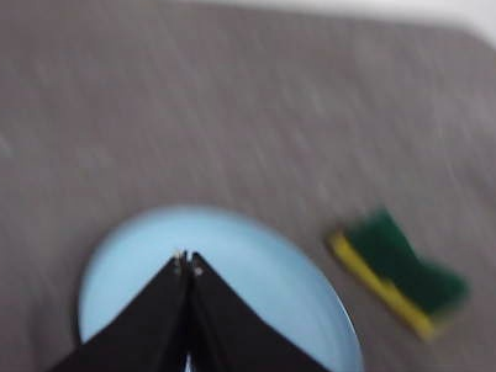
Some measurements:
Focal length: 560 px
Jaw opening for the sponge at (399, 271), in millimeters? 51 millimeters
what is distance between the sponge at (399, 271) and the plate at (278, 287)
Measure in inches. 4.6 inches
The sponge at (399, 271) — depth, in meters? 0.484 meters
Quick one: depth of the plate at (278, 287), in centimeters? 44.4 centimeters
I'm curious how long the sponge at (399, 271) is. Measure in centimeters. 11.4 centimeters
